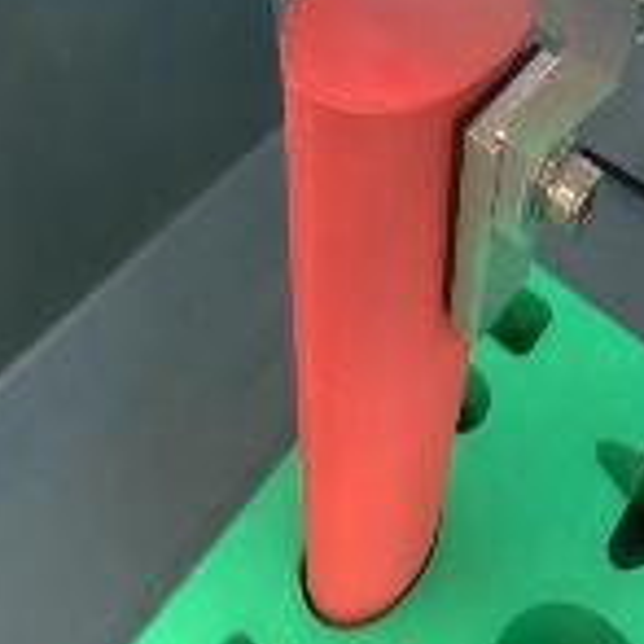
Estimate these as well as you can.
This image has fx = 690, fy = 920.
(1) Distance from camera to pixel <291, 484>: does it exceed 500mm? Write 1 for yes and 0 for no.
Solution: 0
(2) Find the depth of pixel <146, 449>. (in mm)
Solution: 302mm
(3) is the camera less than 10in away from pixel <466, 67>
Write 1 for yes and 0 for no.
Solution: 1
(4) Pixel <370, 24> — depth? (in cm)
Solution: 11.3cm
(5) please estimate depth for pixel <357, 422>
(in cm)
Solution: 14.5cm
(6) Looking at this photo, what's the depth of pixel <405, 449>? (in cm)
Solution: 15.1cm
